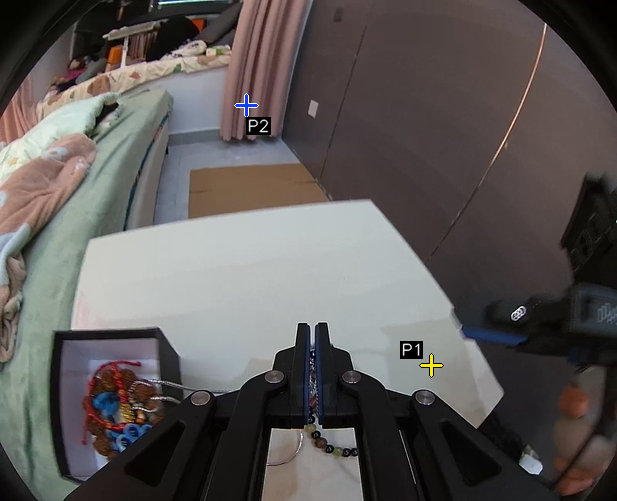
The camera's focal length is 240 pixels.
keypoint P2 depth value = 119 centimetres.
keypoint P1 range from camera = 21 centimetres.
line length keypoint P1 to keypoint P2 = 157 centimetres.
